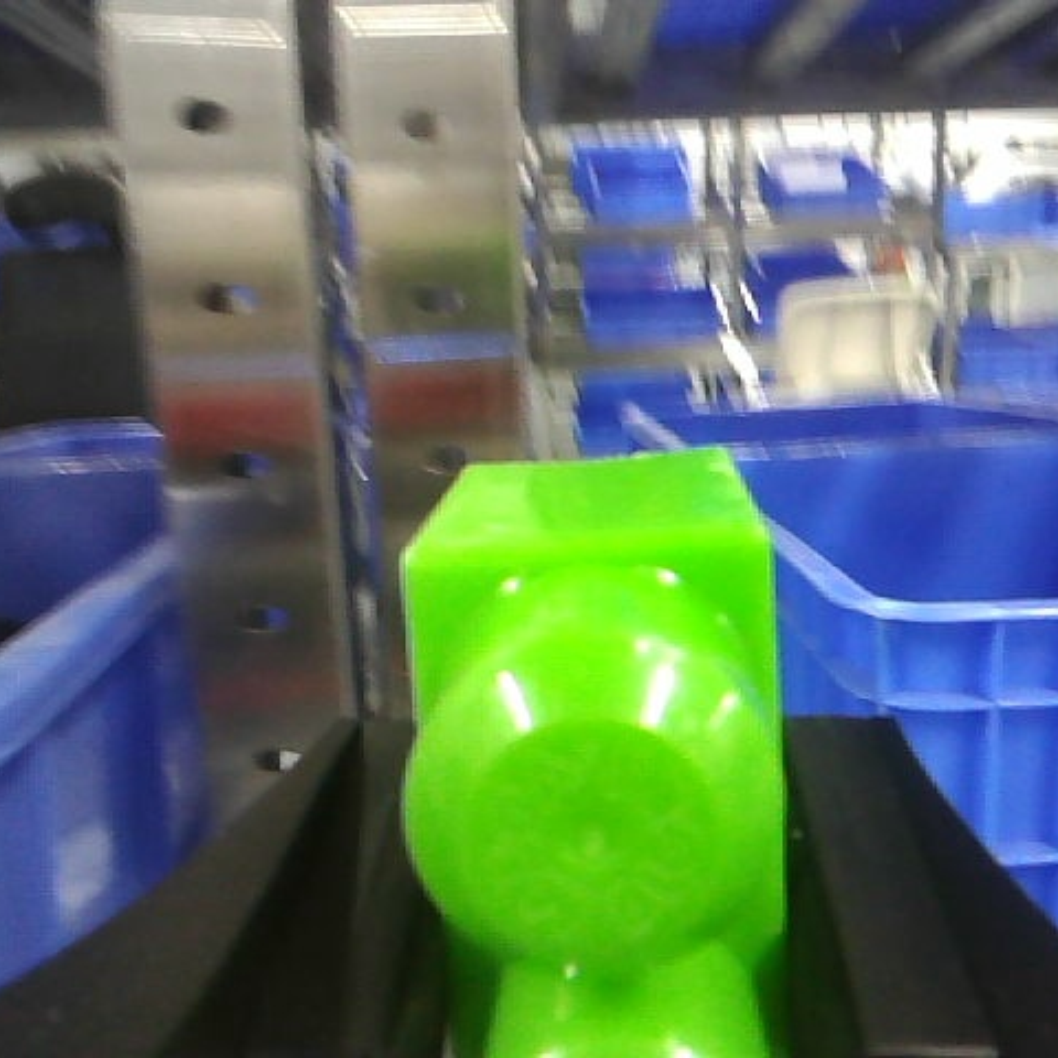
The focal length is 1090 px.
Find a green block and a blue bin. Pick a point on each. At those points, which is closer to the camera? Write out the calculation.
Green block: pixel (589, 706), depth ≈ 8.3 cm
Blue bin: pixel (1043, 640), depth ≈ 32.0 cm
Compare the depths: 8.3 < 32.0
Answer: green block
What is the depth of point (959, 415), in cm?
103.9
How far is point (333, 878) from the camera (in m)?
0.096
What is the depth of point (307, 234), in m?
0.301
